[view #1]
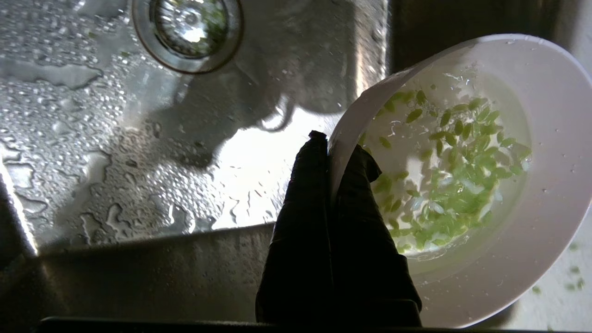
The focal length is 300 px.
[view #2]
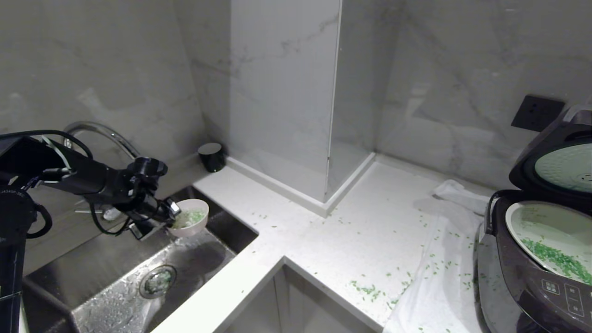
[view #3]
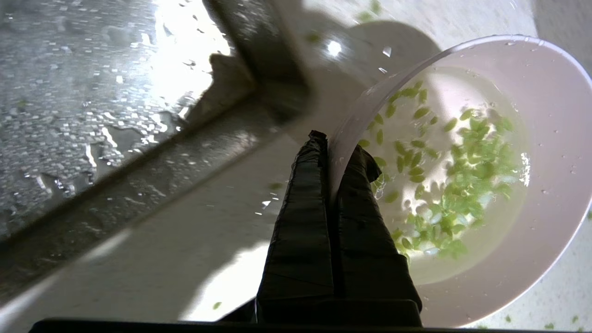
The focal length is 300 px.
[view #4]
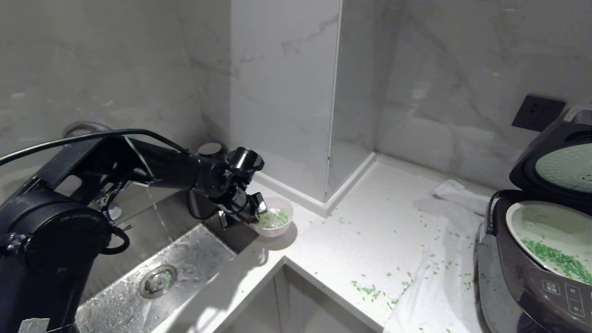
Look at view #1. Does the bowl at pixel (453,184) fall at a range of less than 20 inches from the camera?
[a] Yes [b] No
a
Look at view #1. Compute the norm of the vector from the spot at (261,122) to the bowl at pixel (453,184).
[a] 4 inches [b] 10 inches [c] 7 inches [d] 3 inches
b
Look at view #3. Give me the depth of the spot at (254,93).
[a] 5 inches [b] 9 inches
b
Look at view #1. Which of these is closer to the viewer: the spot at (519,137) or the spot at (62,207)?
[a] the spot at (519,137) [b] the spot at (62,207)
a
